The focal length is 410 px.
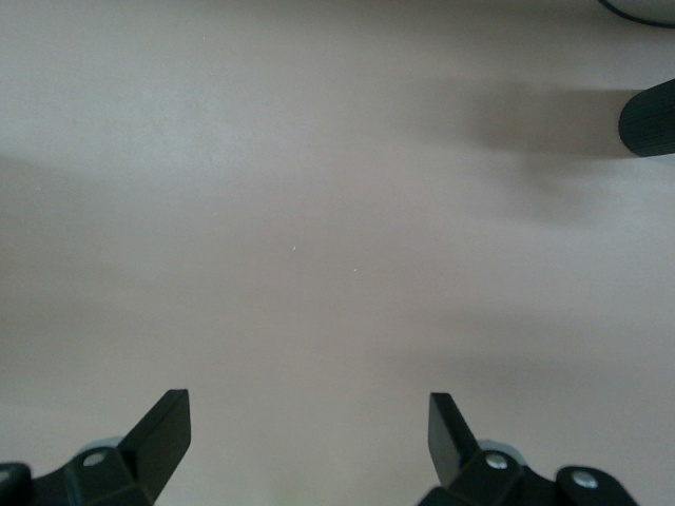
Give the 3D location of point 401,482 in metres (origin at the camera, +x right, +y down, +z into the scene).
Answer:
(0.102, 0.380, 0.676)

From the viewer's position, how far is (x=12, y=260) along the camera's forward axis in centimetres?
64.0

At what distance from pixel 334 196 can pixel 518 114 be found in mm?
293

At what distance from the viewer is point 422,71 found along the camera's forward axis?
0.586 m

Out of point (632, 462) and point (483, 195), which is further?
point (632, 462)

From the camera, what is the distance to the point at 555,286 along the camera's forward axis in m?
0.623

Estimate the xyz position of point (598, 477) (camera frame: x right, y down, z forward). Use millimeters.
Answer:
(60, 52, 94)

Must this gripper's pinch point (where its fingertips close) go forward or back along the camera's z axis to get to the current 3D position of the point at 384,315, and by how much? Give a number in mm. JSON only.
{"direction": "forward", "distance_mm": 473}

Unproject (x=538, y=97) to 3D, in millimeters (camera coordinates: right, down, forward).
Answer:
(287, -228, 586)

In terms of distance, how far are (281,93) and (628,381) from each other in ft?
2.292

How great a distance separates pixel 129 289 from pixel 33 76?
1.132 feet

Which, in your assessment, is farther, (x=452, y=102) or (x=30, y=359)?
(x=30, y=359)

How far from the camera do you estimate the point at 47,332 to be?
656 millimetres

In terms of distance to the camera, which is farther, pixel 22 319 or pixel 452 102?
pixel 22 319

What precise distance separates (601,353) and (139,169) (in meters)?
0.771

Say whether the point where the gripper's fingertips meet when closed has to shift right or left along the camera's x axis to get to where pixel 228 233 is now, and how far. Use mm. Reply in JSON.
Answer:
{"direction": "left", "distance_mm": 161}

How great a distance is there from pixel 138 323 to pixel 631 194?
78.3cm

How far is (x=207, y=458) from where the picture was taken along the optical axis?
2.229 ft

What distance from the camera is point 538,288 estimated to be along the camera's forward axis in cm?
62.5

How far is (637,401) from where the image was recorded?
0.645m

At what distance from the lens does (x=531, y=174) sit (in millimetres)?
602

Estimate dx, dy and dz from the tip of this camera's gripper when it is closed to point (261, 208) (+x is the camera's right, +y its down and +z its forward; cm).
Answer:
(-10.9, -13.0, 45.6)

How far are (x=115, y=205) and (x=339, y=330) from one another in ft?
1.301

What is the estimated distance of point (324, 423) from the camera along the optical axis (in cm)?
66.5

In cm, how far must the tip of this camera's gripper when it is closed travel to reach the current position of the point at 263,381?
52.7
